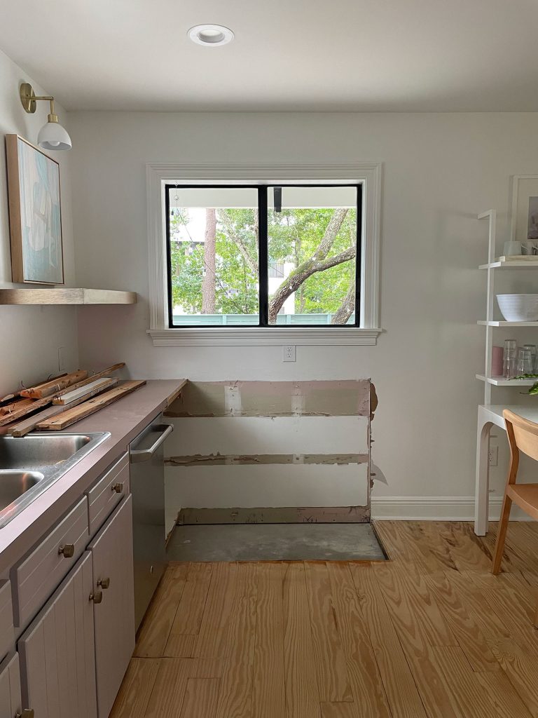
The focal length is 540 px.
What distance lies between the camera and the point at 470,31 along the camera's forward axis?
83.2 inches

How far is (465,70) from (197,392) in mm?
2160

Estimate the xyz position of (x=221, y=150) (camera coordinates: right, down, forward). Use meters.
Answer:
(-0.27, -1.18, 3.05)

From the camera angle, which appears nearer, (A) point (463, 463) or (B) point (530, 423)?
(B) point (530, 423)

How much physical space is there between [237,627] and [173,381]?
1.41 m

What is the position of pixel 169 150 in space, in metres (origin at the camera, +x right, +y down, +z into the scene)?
(-0.56, -1.18, 3.05)

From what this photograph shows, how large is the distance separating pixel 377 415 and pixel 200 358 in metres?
1.11

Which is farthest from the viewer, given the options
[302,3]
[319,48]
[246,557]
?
[246,557]

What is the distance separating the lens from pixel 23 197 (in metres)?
2.33

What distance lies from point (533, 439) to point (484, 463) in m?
0.83

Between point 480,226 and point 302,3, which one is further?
point 480,226

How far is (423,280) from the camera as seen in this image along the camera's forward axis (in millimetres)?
3133

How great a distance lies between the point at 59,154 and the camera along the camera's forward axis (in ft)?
9.47

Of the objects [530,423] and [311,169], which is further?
[311,169]

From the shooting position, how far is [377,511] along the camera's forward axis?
129 inches

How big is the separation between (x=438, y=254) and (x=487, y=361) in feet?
2.22

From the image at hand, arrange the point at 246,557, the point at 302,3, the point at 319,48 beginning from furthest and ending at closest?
the point at 246,557
the point at 319,48
the point at 302,3

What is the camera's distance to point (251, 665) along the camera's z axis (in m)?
1.99

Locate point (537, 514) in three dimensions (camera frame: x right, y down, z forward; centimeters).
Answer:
(108, 63, 217)

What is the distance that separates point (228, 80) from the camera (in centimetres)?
259

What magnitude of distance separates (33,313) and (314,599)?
6.06ft

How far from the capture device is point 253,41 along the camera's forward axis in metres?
2.19

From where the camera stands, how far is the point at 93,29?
6.80 ft
